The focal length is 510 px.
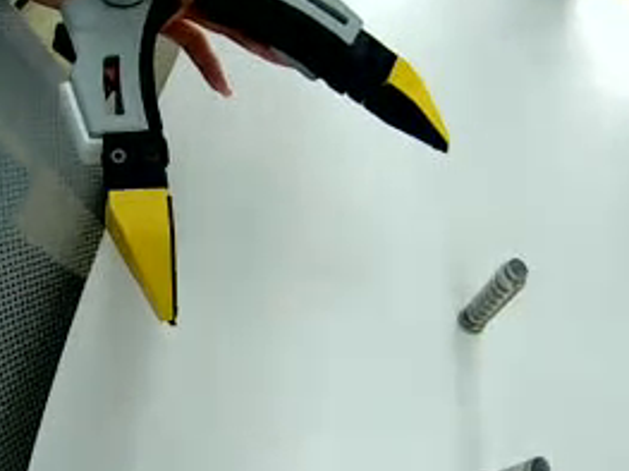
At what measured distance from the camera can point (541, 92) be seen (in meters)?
0.424

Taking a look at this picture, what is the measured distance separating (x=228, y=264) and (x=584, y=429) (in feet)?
0.746

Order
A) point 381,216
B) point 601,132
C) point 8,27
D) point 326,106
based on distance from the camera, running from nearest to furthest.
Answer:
point 8,27
point 381,216
point 326,106
point 601,132

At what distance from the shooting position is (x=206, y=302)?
258 millimetres

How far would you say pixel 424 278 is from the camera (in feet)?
0.943

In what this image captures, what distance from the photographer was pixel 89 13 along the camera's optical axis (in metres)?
0.171

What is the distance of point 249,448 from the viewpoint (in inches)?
8.61

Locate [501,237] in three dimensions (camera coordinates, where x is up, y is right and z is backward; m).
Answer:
(0.002, 0.122, -0.315)

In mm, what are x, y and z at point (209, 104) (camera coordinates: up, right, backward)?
(94, -70, -344)

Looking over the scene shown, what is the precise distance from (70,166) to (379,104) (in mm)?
190

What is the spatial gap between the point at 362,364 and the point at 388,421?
3.2 cm

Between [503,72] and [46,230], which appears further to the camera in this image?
[503,72]

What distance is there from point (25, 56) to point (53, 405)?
0.192m

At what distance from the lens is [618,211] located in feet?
1.166

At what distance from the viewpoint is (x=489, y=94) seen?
40.3 centimetres

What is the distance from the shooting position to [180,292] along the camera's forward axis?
0.849 feet

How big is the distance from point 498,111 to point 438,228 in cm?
14.9

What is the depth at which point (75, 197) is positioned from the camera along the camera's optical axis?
29.6cm

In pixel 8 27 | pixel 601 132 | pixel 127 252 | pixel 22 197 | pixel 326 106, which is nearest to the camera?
pixel 127 252

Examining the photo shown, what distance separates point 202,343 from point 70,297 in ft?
0.345

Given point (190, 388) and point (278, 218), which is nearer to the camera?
point (190, 388)

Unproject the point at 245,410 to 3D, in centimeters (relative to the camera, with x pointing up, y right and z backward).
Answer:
(-8.3, -3.2, -22.9)

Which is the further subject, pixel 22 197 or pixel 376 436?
pixel 22 197
